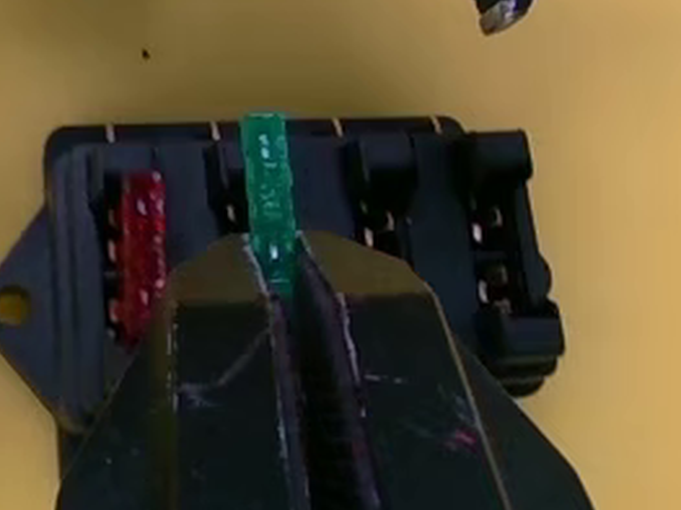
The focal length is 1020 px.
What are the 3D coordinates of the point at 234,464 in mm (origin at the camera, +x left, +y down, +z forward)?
(7, 13, 65)

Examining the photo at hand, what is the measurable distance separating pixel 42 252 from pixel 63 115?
0.02 metres

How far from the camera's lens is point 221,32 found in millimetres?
162

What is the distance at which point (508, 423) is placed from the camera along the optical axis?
73 mm

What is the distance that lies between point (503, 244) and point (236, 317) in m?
0.08

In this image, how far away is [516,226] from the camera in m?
0.15

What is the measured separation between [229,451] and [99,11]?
4.22 inches

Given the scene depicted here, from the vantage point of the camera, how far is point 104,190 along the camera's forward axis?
0.13m

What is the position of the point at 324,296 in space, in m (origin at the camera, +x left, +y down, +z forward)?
(0.001, 0.003, 0.081)

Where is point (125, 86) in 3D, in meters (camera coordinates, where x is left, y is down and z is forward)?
(0.033, -0.026, 0.154)

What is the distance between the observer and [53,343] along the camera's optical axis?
134 mm

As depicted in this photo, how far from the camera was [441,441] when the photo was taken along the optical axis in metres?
0.07

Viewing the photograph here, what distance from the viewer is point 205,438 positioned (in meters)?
0.07

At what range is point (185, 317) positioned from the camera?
76 mm

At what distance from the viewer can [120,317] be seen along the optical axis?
12.9 centimetres
